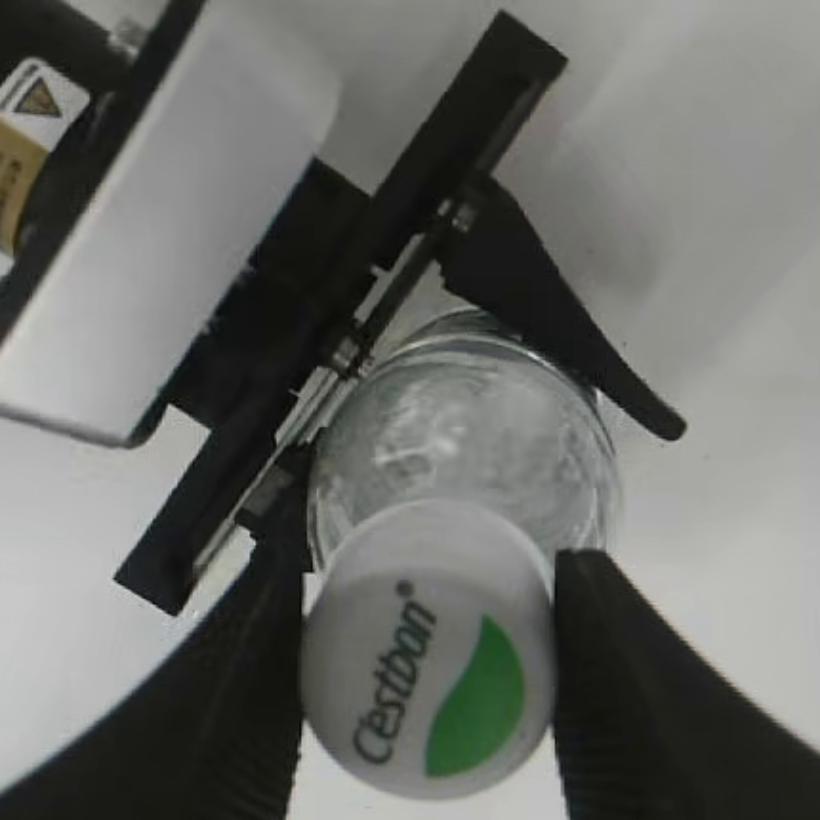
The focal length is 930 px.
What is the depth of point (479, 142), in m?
0.19
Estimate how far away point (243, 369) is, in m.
0.18
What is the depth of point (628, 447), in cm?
27.1
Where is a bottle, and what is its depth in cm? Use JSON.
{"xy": [464, 468], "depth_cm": 15.1}
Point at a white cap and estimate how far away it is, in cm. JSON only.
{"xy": [430, 630], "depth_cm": 9.7}
